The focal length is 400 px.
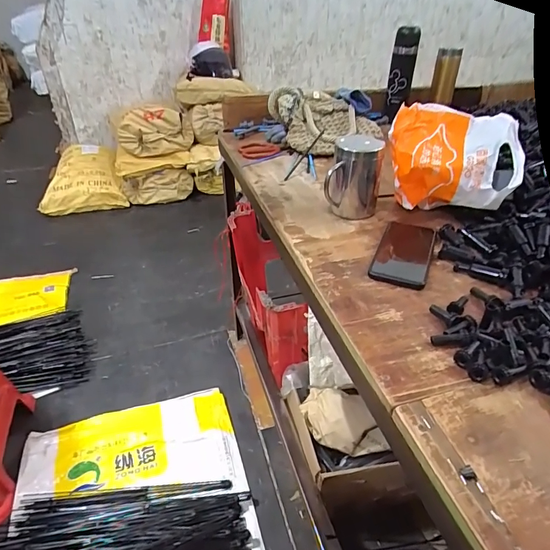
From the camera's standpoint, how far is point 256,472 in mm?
1059

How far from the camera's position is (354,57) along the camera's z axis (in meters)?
2.418

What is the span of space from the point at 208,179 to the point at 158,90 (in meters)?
0.651

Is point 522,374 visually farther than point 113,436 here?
No

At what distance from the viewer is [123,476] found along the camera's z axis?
104.4cm

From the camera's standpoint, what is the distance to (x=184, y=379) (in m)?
1.277

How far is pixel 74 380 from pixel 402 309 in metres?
1.158

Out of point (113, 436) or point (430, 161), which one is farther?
point (113, 436)

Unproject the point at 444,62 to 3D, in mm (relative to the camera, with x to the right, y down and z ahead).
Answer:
(443, -554, 1035)

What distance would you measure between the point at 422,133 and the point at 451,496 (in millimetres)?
519

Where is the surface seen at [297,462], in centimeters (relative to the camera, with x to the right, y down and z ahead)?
(5.4, 44.4, 93.6)

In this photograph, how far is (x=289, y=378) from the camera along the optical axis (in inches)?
39.57

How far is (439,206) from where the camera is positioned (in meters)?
0.678

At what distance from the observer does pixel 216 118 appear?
7.014ft

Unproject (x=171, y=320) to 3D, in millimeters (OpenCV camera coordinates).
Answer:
(-413, 183, 1582)

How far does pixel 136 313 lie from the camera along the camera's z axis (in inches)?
63.07

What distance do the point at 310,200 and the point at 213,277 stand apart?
1003mm

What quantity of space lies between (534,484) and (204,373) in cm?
109.1

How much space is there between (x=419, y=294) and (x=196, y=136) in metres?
1.859

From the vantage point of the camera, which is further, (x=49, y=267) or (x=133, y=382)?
(x=49, y=267)

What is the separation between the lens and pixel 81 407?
123.3 cm

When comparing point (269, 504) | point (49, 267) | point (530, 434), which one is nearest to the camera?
point (530, 434)

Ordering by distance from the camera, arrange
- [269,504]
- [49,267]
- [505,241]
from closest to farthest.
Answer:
1. [505,241]
2. [269,504]
3. [49,267]
